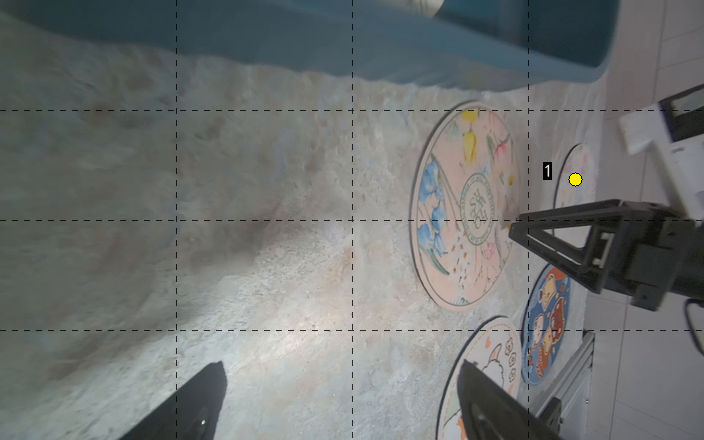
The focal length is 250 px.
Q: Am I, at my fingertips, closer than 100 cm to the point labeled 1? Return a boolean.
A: true
